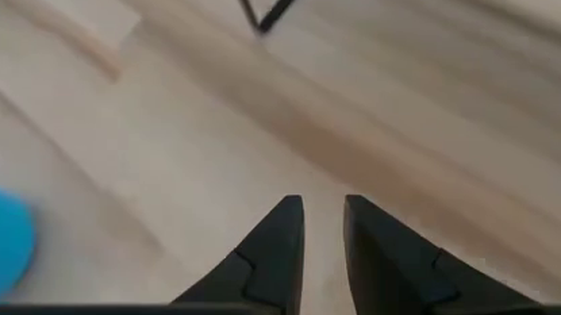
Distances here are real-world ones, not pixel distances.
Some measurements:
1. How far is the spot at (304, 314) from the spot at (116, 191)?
17.2 cm.
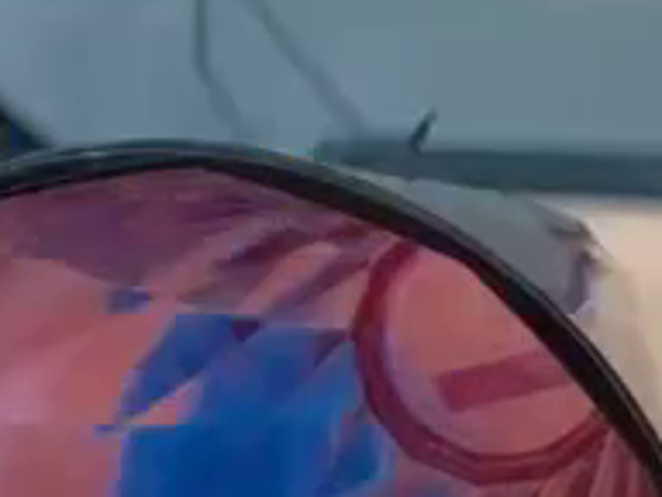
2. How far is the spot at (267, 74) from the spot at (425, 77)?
28.3 cm.
